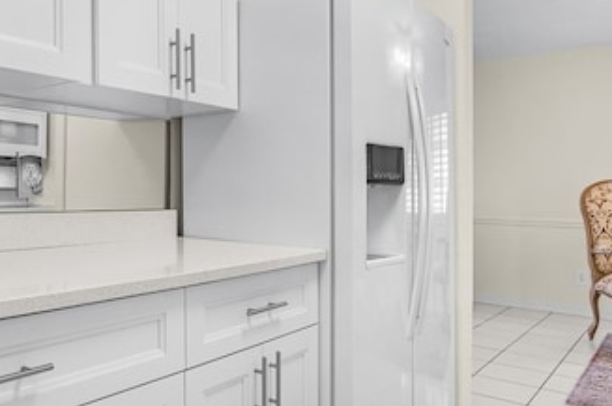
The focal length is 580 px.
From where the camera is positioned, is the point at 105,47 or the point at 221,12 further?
the point at 221,12

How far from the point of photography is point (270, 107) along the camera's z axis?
2012 mm

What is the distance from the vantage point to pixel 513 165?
6.12 metres

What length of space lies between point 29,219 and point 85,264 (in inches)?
15.1

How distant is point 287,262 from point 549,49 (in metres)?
4.97

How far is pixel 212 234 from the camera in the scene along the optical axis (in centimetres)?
217

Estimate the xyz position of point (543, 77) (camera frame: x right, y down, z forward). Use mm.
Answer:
(2169, -1199, 5974)

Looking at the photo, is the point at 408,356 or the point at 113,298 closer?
the point at 113,298

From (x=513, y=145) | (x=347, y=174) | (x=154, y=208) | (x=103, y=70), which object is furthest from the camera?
(x=513, y=145)

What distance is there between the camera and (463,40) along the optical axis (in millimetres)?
2668

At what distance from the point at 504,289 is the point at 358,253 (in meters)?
4.67

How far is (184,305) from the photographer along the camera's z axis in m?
1.36

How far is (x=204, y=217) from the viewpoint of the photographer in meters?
2.19

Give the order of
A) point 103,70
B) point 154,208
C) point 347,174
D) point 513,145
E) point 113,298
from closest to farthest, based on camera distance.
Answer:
1. point 113,298
2. point 103,70
3. point 347,174
4. point 154,208
5. point 513,145

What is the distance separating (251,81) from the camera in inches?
80.7

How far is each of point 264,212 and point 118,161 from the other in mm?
572

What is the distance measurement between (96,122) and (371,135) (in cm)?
95

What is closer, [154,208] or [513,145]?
[154,208]

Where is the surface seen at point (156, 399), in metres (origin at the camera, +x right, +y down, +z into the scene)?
(-0.34, 0.44, 1.28)

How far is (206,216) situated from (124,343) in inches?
40.0

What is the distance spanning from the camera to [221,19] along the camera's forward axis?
1.99 m

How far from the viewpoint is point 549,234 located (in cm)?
597

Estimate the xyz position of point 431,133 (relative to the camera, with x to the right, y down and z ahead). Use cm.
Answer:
(45, -27, 231)
